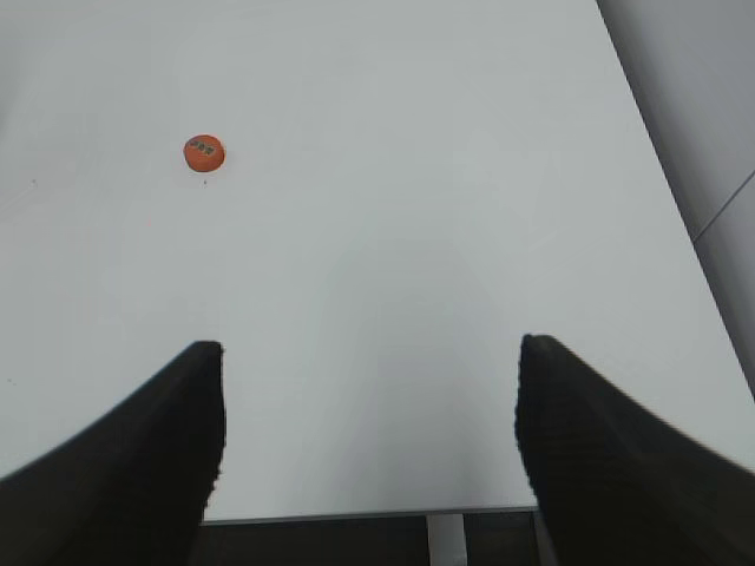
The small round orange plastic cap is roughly 3 cm across.
